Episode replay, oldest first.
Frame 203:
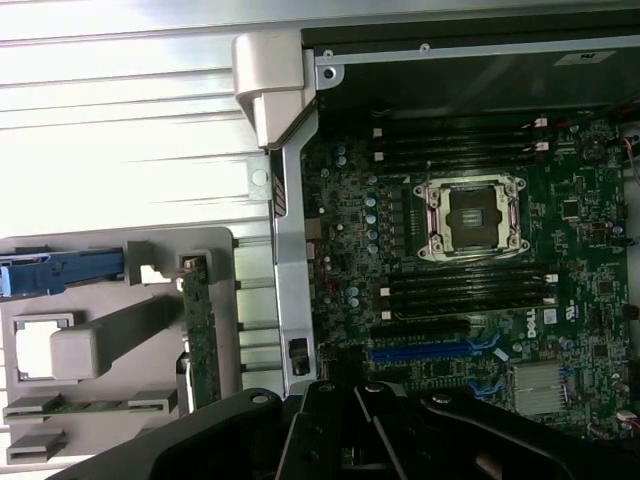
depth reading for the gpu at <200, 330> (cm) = 31.1
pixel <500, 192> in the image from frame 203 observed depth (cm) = 34.9
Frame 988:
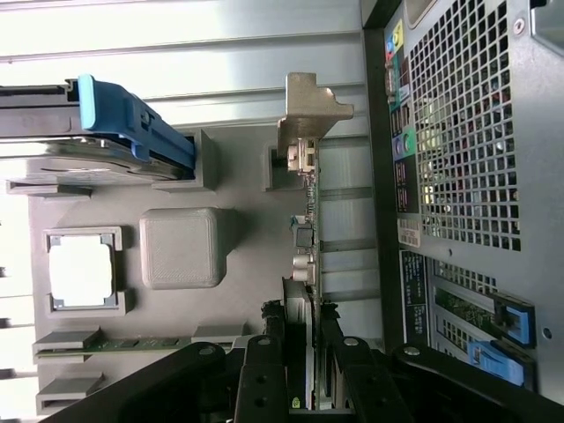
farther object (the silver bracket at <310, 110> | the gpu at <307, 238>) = gpu
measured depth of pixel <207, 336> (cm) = 24.1
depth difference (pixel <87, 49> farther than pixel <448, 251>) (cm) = 8.2
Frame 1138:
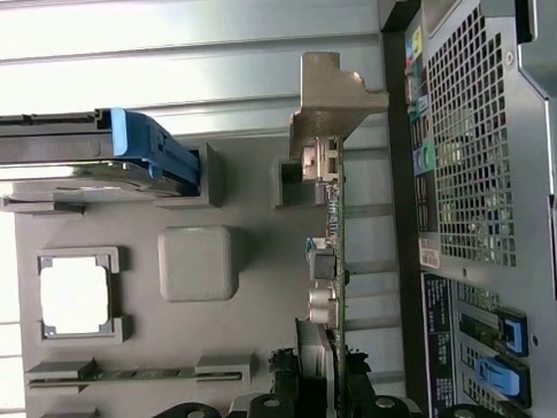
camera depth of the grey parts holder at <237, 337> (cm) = 31.0
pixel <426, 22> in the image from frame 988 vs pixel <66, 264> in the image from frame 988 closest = pixel <426, 22> in the image from frame 988
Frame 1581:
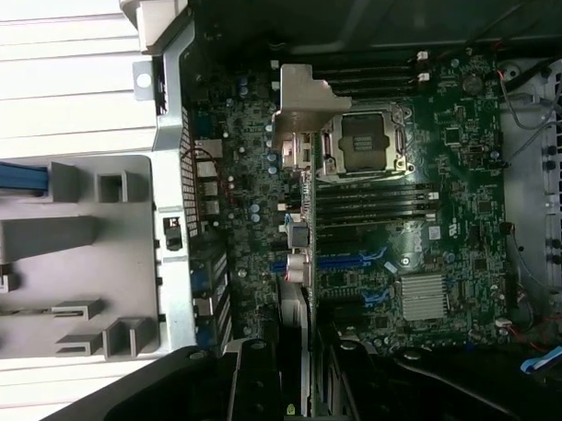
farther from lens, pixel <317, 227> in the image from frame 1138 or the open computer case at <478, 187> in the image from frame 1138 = pixel <317, 227> in the image from frame 1138
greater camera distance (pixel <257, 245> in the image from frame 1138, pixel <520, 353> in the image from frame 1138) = pixel <257, 245> in the image from frame 1138
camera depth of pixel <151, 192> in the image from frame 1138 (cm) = 24.4
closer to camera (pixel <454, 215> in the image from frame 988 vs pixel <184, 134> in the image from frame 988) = pixel <454, 215> in the image from frame 988
